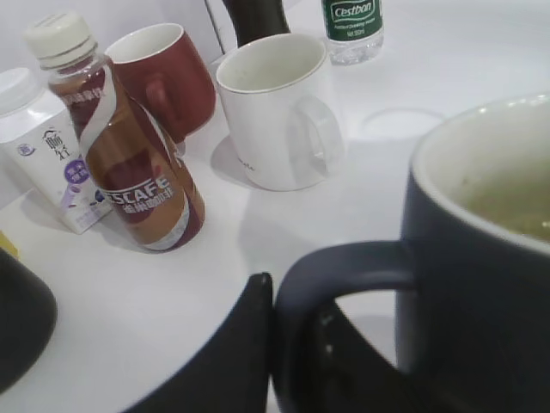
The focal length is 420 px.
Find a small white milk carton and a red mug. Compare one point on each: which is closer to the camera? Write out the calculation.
Small white milk carton: at (48, 163), depth ≈ 30.5 cm
Red mug: at (162, 78), depth ≈ 37.0 cm
Depths: 30.5 < 37.0
Closer to the camera: small white milk carton
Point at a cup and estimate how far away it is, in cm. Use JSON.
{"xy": [482, 285], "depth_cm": 7.8}
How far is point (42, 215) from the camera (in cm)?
37.4
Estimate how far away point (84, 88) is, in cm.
23.1
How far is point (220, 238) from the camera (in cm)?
30.1
